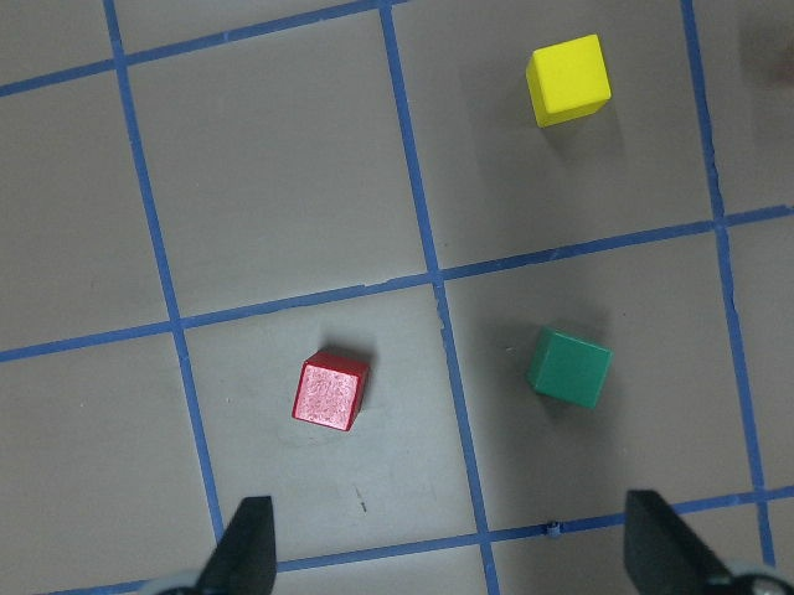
**Question:** distance left right from fingers to the red block at <329, 396> in cm?
**Answer:** 7 left

**Question:** Please estimate how far the red block at <329, 396> lies ahead of the gripper tips along its pointing axis. In cm, please.
**Answer:** 30

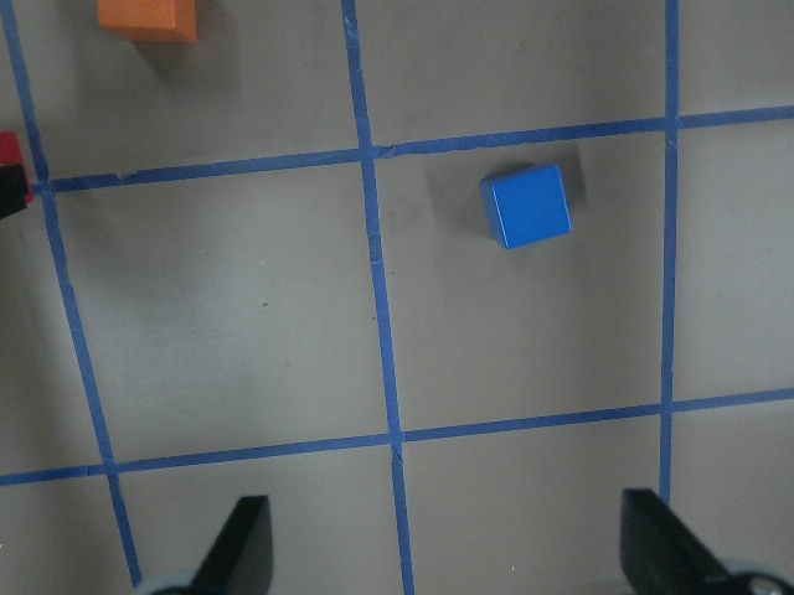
**Question:** distance left right from fingers to the blue block at <525, 201> in cm?
**Answer:** 8 right

**Question:** Please estimate how far the blue block at <525, 201> lies ahead of the gripper tips along its pointing axis. In cm, please.
**Answer:** 26

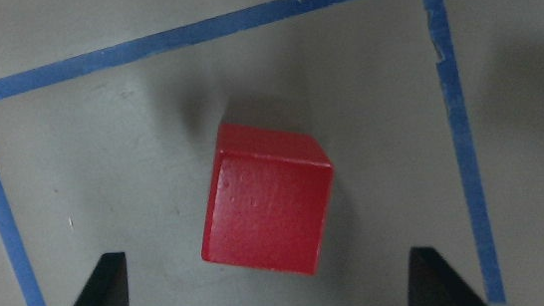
**Question:** Please estimate how far the red block at <271, 184> lies ahead of the gripper tips along its pointing axis. In cm, please.
**Answer:** 3

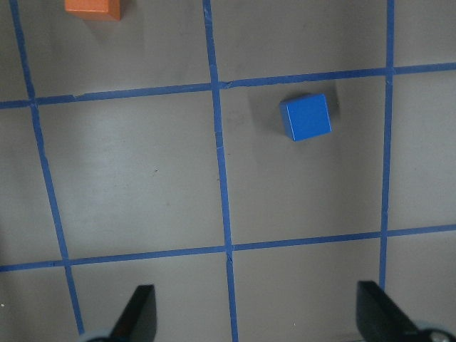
**Question:** Please estimate how far the blue block at <304, 114> lies ahead of the gripper tips along its pointing axis. In cm, please.
**Answer:** 26

